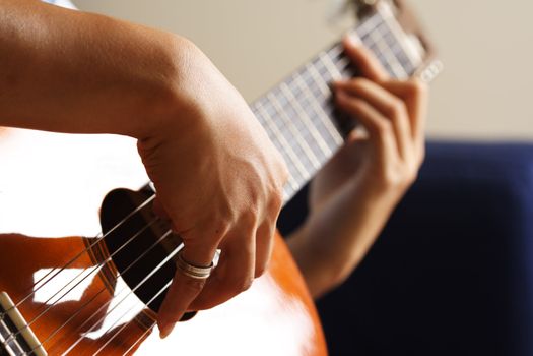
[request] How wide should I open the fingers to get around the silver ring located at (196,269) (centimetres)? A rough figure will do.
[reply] About 2 cm
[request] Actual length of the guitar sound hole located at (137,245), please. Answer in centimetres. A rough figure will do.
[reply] About 8 cm
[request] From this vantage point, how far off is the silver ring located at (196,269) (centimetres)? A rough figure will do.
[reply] About 59 cm
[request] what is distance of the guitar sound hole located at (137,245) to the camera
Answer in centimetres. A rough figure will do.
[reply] About 65 cm
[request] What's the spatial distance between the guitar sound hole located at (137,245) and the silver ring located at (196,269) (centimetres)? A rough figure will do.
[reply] About 7 cm
